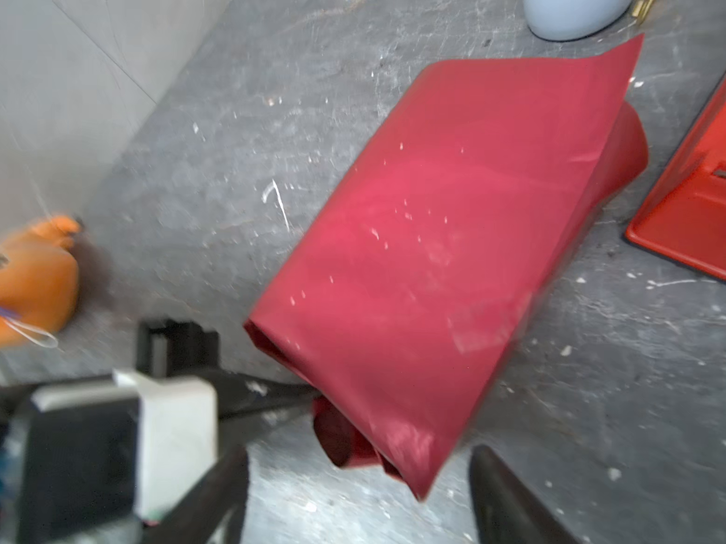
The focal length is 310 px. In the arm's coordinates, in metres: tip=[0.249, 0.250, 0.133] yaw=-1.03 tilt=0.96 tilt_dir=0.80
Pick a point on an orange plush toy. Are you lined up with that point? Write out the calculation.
Orange plush toy: pixel (5, 299)
Spot straight below the gripper: (391, 453)
Gap right in the image ≈ -0.404 m
Gap up in the image ≈ 0.127 m
Image right, in the arm's axes = (cos(yaw), sin(yaw)) = (cos(-1.03), sin(-1.03)) = (0.515, -0.857)
Image up, in the arm's axes = (-sin(yaw), cos(yaw)) = (0.857, 0.515)
Move = gap right × image right + gap up × image up = -0.404 × (0.515, -0.857) + 0.127 × (0.857, 0.515) = (-0.099, 0.412) m
New position = tip + move = (0.249, 0.250) + (-0.099, 0.412) = (0.150, 0.662) m
Length of the move = √((-0.099)² + 0.412²) = 0.424 m
Lined up (within 0.02 m)? 0.424 ≥ 0.02, so no
